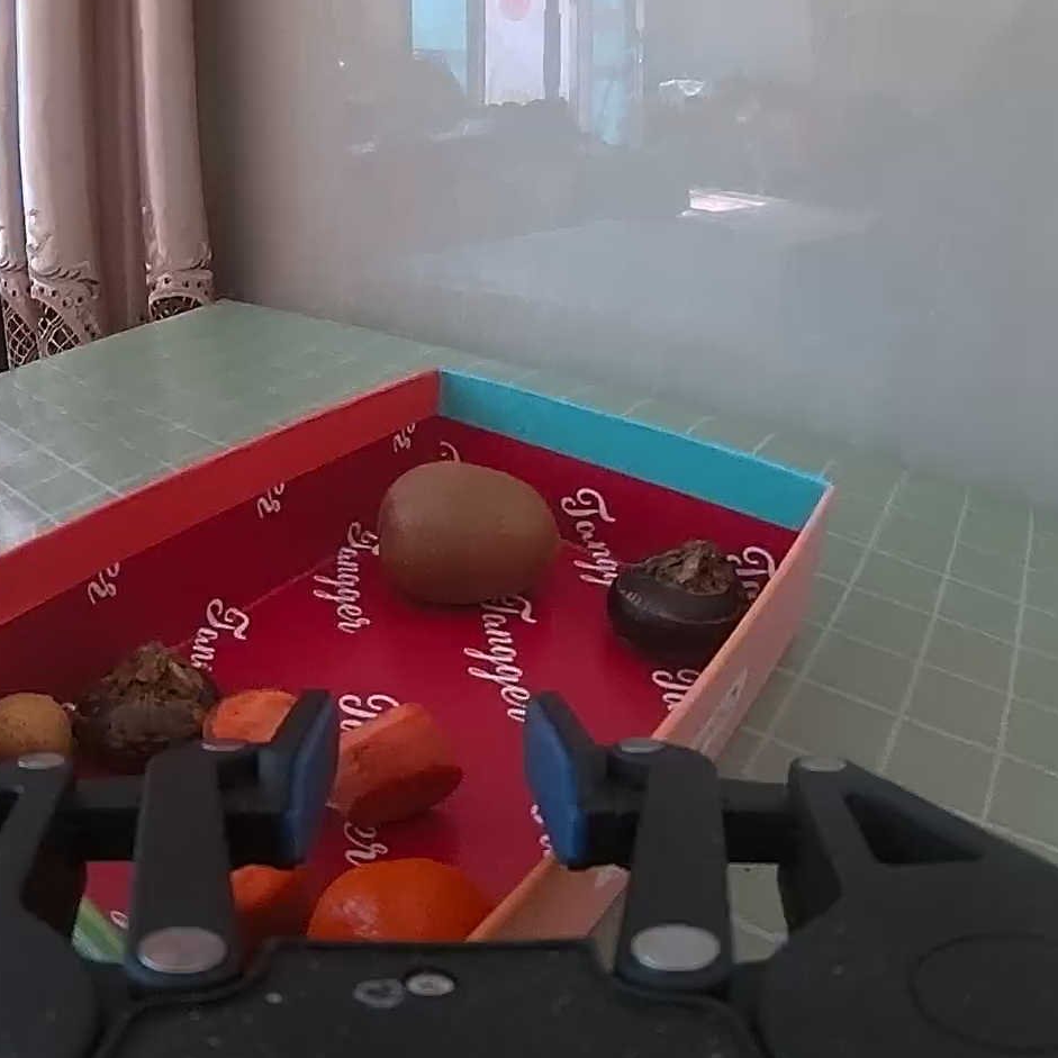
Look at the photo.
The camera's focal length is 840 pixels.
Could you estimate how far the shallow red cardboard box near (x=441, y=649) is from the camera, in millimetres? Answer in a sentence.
The shallow red cardboard box near (x=441, y=649) sits 267 millimetres from the camera.
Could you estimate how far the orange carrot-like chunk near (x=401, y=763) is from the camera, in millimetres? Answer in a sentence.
The orange carrot-like chunk near (x=401, y=763) sits 193 millimetres from the camera.
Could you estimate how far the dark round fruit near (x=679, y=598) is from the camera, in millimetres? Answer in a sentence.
The dark round fruit near (x=679, y=598) sits 248 millimetres from the camera.
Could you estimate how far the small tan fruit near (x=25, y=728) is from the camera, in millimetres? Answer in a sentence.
The small tan fruit near (x=25, y=728) sits 197 millimetres from the camera.
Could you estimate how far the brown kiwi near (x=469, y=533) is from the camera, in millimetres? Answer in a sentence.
The brown kiwi near (x=469, y=533) sits 268 millimetres from the camera.
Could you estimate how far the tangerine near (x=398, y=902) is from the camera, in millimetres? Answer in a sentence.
The tangerine near (x=398, y=902) sits 142 millimetres from the camera.
